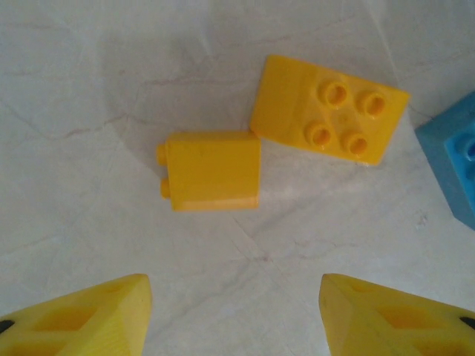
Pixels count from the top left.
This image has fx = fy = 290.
> If the camera turned toward the blue brick near 446,139 and badly overshot, from which edge of the view would the blue brick near 446,139 leave, left or right?
left
> Does nudging the yellow lego near 314,107 on its left side, as the camera sees it, move it closer or farther, relative to the blue brick near 446,139?
closer
> If the photo is rotated 90 degrees clockwise, which ends up farther left: the yellow lego near 314,107 or the yellow brick near 213,167?
the yellow brick
> After turning the image 90 degrees clockwise, is the yellow lego near 314,107 below or above the yellow brick near 213,167?
below
> In top-left-origin pixel coordinates, would checking whether the y of the yellow lego near 314,107 is below the y of the yellow brick near 213,167 numerically return true?
yes
